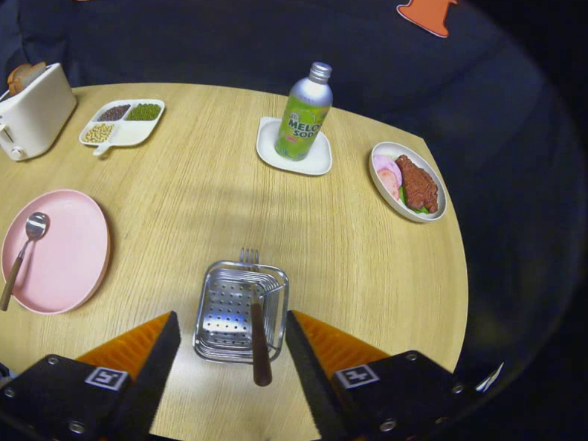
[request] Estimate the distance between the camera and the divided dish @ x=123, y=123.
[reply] approx. 0.35 m
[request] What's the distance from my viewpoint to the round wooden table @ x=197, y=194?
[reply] approx. 0.34 m
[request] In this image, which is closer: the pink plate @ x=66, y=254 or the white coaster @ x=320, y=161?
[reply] the pink plate
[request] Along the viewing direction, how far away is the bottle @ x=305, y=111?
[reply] approx. 0.31 m
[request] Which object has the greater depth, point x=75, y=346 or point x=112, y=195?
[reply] point x=112, y=195
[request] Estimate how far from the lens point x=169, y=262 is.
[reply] approx. 0.28 m
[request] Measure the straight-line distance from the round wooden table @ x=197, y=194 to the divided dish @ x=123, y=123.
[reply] approx. 0.25 m
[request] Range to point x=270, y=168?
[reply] approx. 0.40 m
